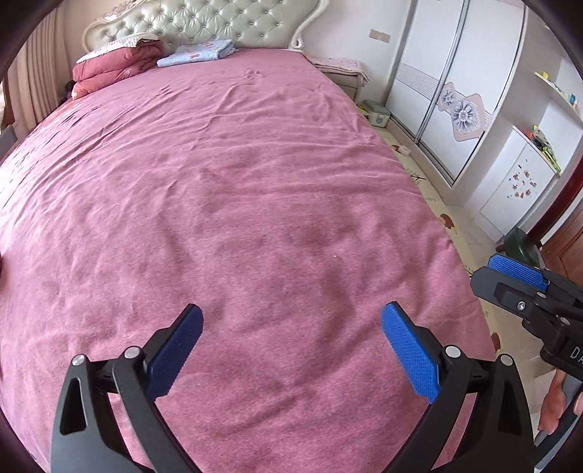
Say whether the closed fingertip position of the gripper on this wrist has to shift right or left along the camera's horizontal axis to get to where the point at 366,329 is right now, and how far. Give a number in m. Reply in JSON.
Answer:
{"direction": "right", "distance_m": 0.062}

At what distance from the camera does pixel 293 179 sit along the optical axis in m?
0.278

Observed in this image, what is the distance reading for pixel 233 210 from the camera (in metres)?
0.231

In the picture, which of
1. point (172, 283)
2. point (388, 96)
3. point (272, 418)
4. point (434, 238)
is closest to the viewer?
point (272, 418)

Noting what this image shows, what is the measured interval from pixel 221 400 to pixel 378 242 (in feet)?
0.700

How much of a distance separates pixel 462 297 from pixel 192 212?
1.047 ft

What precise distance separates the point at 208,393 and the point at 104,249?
18.8 centimetres

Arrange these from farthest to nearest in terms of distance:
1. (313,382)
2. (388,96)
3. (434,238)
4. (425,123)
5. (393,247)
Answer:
(388,96)
(425,123)
(434,238)
(393,247)
(313,382)

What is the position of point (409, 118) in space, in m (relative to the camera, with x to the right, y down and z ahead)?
(0.965, -1.039, 1.460)

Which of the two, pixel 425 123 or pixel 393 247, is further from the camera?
pixel 425 123

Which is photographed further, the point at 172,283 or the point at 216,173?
the point at 216,173

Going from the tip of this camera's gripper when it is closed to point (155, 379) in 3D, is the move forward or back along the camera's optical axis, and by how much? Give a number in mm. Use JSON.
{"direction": "back", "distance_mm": 73}

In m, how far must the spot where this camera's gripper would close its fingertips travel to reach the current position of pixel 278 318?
0.046

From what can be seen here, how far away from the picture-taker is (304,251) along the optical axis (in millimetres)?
211

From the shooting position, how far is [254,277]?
7.40 inches

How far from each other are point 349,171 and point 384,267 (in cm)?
16.5

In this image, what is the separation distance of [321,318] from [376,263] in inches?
3.37

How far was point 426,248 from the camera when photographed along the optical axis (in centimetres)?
24.6

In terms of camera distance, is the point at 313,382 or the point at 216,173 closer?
the point at 313,382

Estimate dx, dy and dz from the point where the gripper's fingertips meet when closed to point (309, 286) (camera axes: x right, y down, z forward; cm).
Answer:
(1.5, 0.2, 5.9)

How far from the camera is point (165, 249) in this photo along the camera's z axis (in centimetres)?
19.3

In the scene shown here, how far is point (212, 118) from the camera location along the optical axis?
0.373m

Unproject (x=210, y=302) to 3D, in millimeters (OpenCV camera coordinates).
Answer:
(-68, 48, 171)

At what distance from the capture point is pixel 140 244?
0.629 ft

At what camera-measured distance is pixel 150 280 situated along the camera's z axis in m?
0.172

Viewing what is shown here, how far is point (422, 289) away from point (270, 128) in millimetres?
347

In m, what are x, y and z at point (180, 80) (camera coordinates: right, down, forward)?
(-0.429, -0.626, 0.608)
